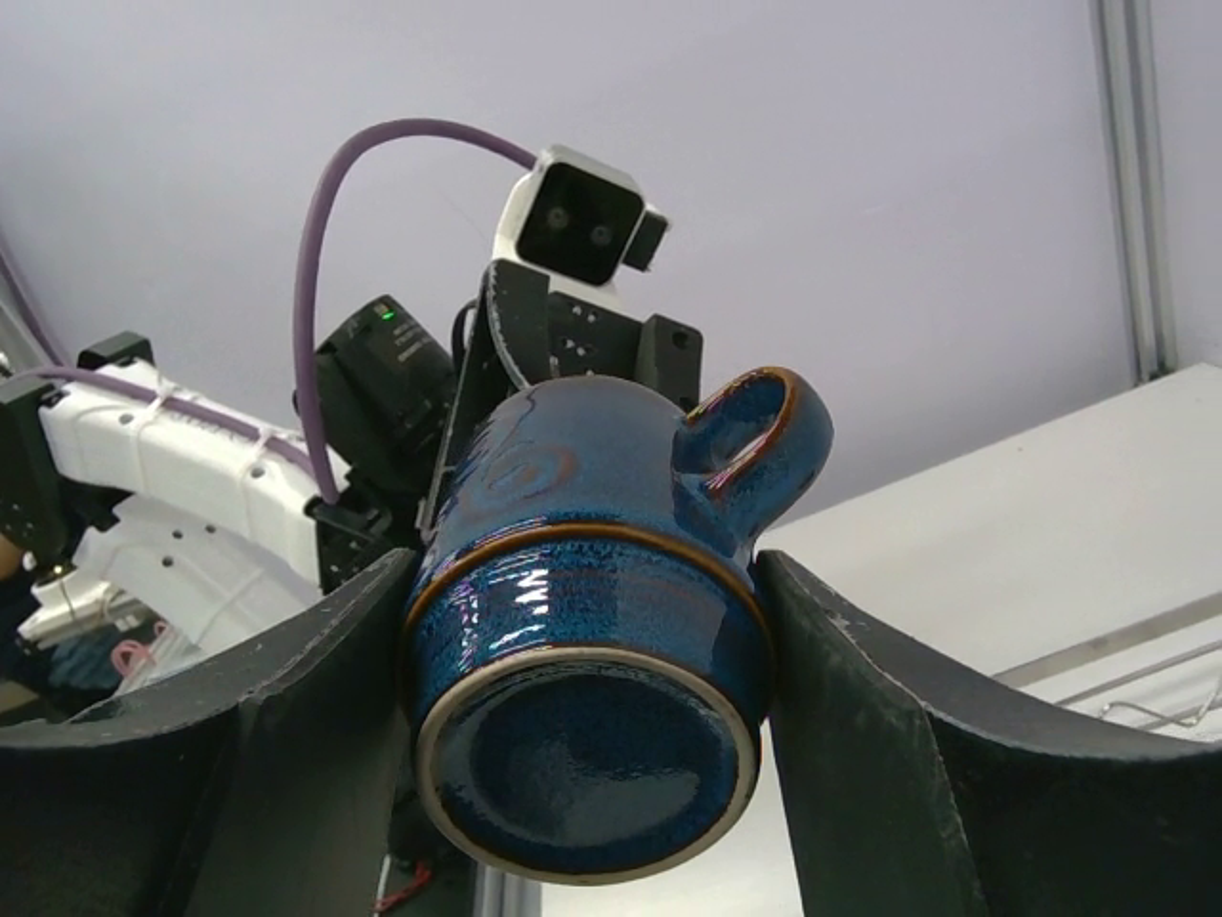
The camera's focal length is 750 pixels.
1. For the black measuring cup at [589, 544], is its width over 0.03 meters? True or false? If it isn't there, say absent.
absent
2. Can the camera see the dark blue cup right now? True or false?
true
